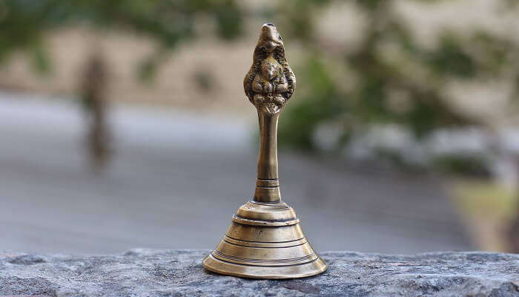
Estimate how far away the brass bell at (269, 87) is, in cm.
72.4
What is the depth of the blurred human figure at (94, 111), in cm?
219.9
